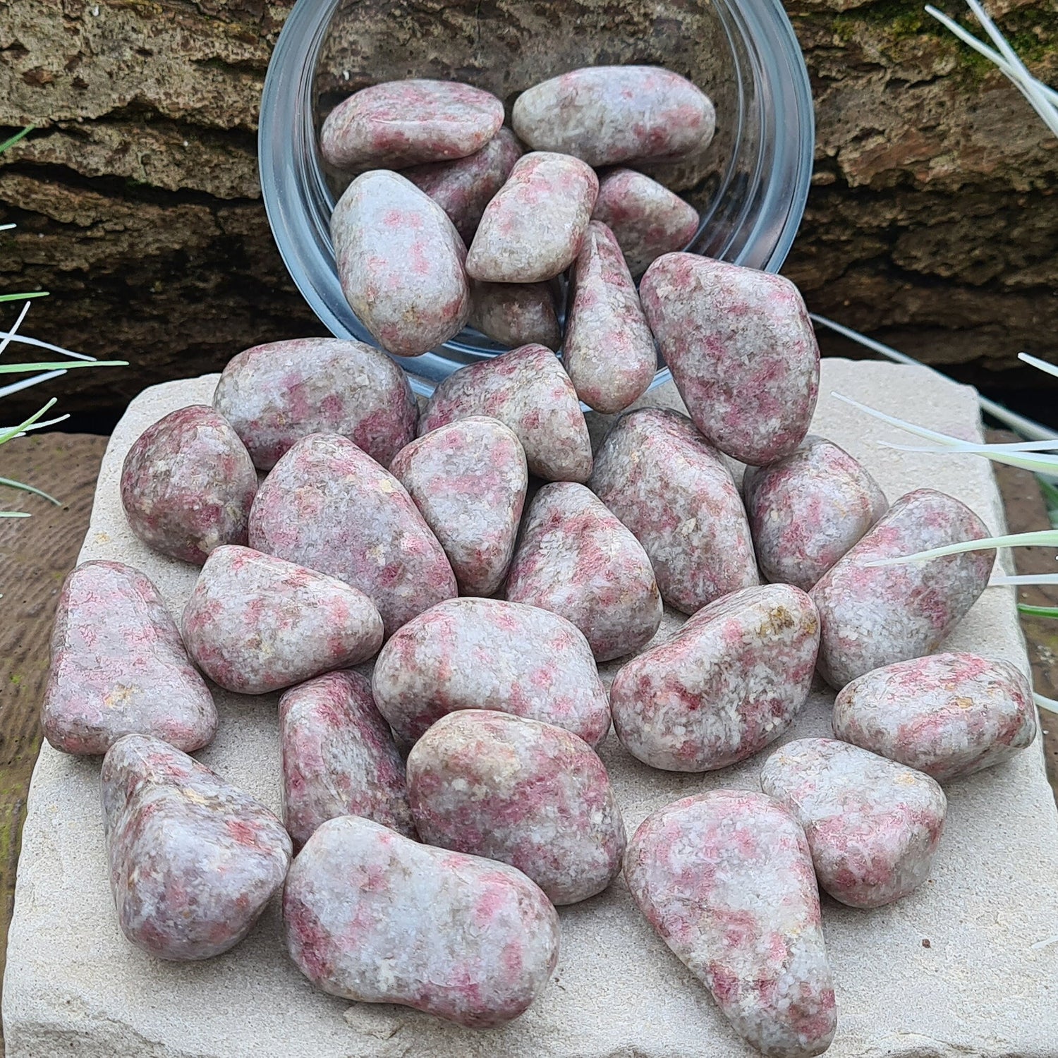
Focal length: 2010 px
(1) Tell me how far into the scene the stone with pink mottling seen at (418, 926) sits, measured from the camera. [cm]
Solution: 22.1 cm
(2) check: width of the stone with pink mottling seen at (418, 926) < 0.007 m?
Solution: Nope
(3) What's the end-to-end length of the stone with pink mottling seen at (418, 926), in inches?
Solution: 1.2 in
